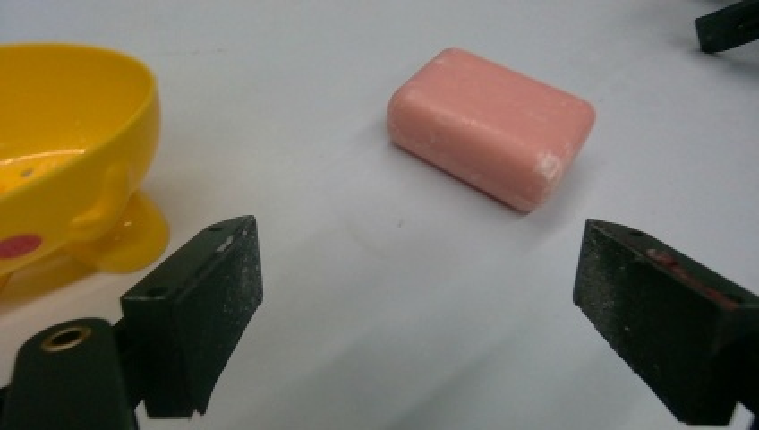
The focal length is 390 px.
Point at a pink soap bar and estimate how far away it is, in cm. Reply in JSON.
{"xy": [491, 124], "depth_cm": 15.1}
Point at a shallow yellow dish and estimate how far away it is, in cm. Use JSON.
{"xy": [79, 117], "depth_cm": 13.6}
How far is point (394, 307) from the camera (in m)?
0.137
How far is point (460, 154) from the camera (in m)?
0.157
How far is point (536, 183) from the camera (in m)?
0.144
